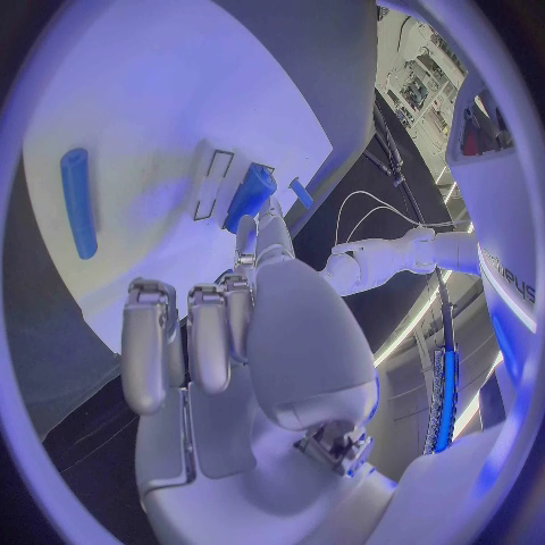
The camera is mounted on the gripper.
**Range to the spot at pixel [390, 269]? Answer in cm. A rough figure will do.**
Approximately 34 cm

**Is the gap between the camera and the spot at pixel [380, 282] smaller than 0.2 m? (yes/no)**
No

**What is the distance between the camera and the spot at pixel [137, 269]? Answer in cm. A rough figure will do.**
Approximately 12 cm

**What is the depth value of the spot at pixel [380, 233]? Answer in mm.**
Approximately 581 mm

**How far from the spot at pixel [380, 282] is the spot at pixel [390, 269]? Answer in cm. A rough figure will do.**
Approximately 4 cm

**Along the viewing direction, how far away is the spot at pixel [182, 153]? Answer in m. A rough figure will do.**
Approximately 0.08 m

